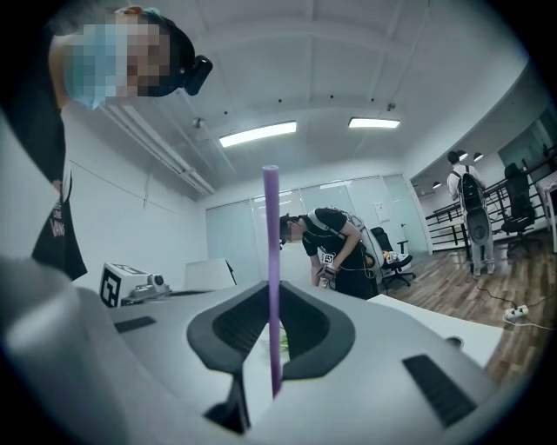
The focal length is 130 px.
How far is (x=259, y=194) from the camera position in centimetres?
287.5

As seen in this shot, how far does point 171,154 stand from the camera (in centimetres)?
152.5

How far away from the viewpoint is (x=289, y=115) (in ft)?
7.397

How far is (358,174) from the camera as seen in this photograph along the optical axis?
2868 millimetres

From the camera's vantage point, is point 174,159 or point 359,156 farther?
point 359,156

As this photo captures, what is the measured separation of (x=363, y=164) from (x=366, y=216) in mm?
1447

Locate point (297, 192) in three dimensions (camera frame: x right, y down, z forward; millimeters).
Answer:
(387, -608, 2830)

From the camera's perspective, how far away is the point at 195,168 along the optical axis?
283.0 cm

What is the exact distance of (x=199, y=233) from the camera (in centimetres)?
268.1

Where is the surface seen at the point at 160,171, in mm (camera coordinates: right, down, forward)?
(-2216, -905, 1862)

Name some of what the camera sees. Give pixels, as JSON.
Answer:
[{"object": "thin purple straw", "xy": [271, 243]}]

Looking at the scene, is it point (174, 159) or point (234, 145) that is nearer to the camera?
point (174, 159)

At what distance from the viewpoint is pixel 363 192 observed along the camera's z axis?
2724 mm

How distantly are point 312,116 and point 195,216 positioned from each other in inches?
135.32

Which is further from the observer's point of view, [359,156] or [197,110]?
[359,156]

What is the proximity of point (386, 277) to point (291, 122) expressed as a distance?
3.345 m

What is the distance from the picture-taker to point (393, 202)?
2.597 metres

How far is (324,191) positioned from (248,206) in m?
1.704
